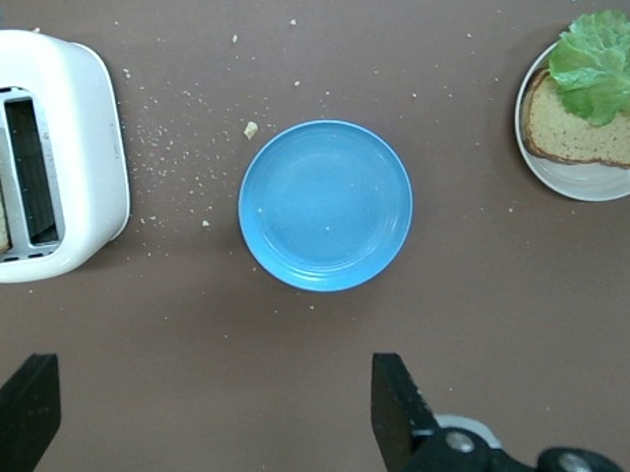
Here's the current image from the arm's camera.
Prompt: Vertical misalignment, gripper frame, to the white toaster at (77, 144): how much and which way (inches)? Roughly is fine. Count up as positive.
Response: +2

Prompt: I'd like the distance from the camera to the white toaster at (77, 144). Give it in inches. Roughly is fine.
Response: 18

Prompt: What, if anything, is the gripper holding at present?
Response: The gripper is not holding anything.

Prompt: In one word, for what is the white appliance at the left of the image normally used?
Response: Toasting

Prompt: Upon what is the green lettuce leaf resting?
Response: The green lettuce leaf is resting on a slice of bread.

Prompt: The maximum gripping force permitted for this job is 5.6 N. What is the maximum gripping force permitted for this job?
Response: The maximum permitted gripping force is 5.6 N.

